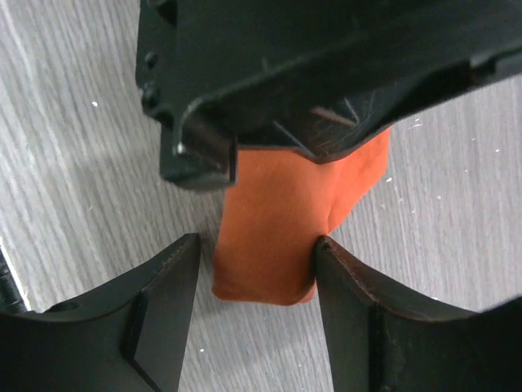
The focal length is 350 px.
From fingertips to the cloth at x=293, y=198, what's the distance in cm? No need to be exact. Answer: 3 centimetres.
